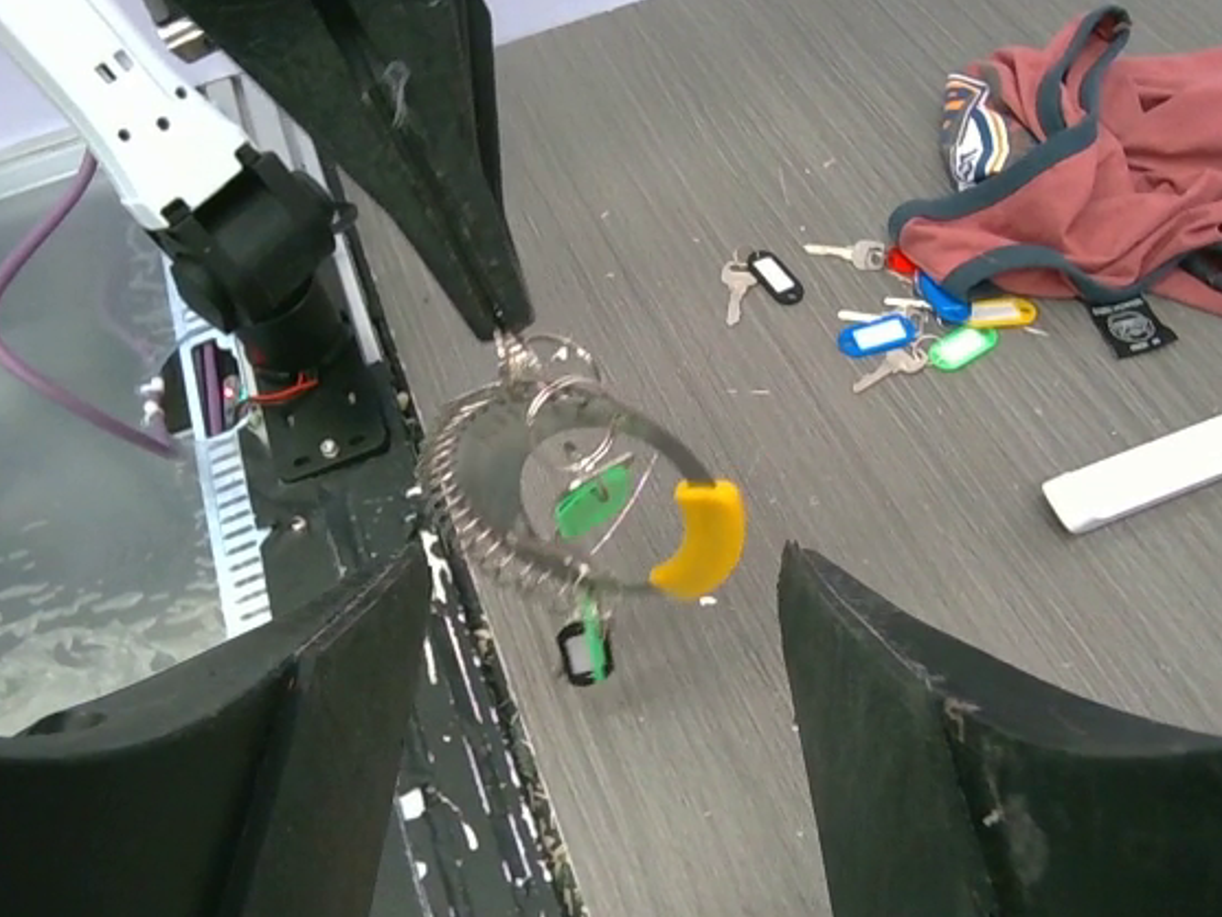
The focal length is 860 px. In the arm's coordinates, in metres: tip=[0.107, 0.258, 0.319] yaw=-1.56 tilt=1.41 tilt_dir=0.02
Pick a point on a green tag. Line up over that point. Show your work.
Green tag: at (955, 352)
Spot straight below the gripper: (654, 826)
Error right in the image ≈ 0.191 m
Error up in the image ≈ 0.265 m
Image right, in the arm's axes = (cos(yaw), sin(yaw)) = (cos(-1.56), sin(-1.56)) = (0.011, -1.000)
Image up, in the arm's axes = (-sin(yaw), cos(yaw)) = (1.000, 0.011)
Move = error right × image right + error up × image up = 0.191 × (0.011, -1.000) + 0.265 × (1.000, 0.011) = (0.267, -0.188) m
Goal = tip + move = (0.107, 0.258) + (0.267, -0.188) = (0.374, 0.070) m
Length of the move = √(0.267² + (-0.188)²) = 0.327 m
Already lined up (within 0.02 m)? 0.327 ≥ 0.02, so no
